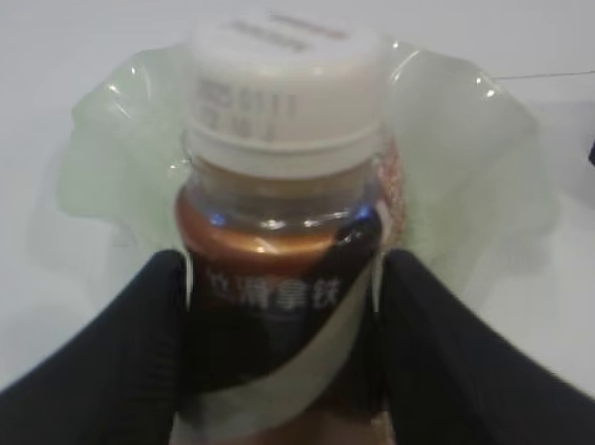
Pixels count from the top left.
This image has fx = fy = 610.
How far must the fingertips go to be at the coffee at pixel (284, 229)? approx. 2.6 centimeters
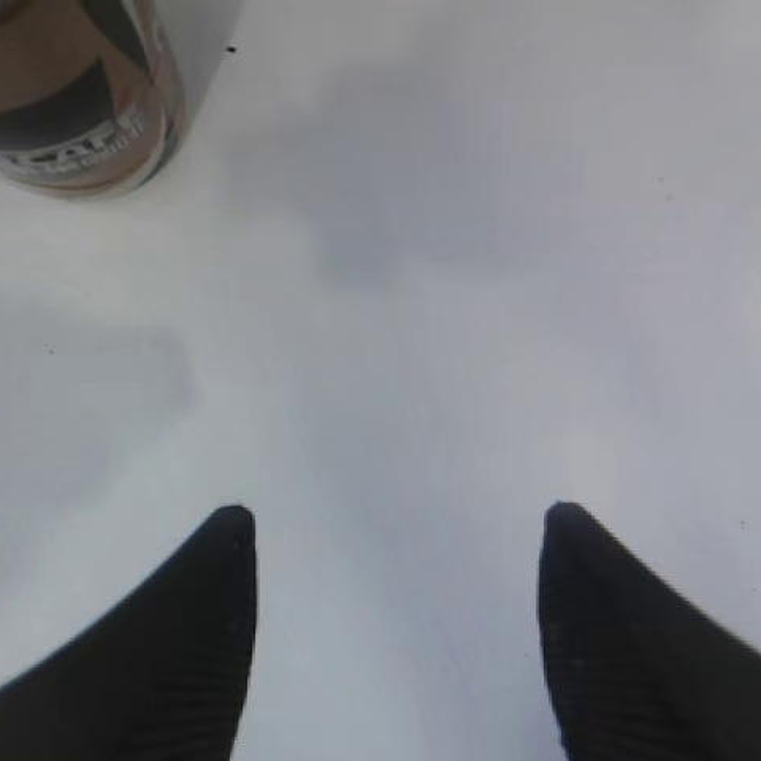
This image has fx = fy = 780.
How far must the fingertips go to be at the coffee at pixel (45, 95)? approx. 10.7 centimeters
